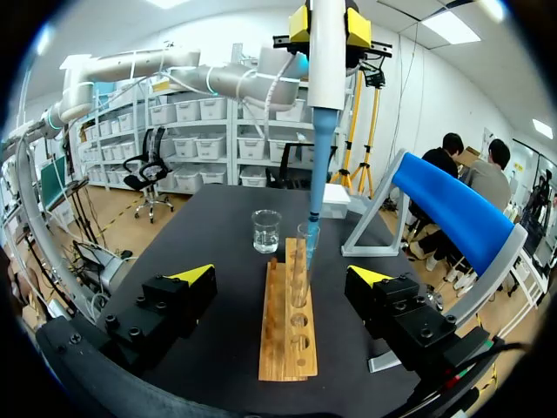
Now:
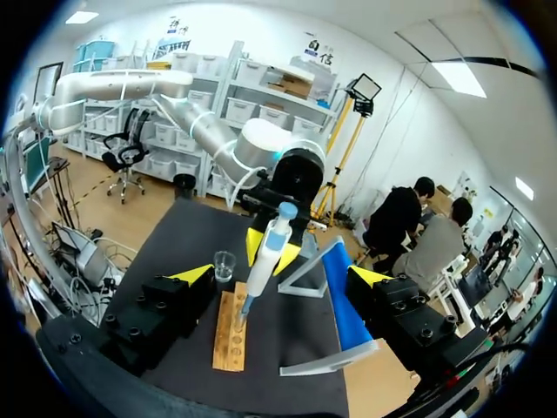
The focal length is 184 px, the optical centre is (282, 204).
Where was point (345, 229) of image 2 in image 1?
[387, 211]
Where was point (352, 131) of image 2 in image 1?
[371, 106]
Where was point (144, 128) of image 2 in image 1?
[162, 146]
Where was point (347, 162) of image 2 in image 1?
[375, 138]
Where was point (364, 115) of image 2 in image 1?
[378, 86]
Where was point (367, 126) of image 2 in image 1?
[384, 99]
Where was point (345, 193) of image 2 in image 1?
[380, 173]
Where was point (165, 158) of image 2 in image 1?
[190, 172]
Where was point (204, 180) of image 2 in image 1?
[234, 183]
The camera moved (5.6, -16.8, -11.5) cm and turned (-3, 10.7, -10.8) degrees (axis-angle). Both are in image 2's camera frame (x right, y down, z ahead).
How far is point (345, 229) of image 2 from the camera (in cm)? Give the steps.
Same point in image 1: (387, 211)
Lens distortion: too large to triangulate
Estimated depth ~ 258.4 cm
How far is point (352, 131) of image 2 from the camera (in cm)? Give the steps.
Same point in image 1: (371, 106)
Lens distortion: too large to triangulate
Estimated depth ~ 214.9 cm
